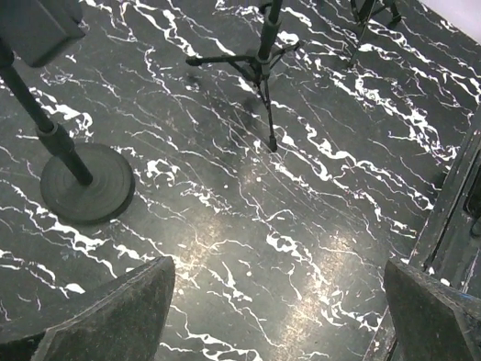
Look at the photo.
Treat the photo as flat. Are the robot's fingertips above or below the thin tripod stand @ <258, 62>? below
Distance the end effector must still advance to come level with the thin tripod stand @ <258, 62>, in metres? 0.390 m
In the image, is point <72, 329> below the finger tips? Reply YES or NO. YES
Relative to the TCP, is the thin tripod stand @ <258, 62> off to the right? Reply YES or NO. NO
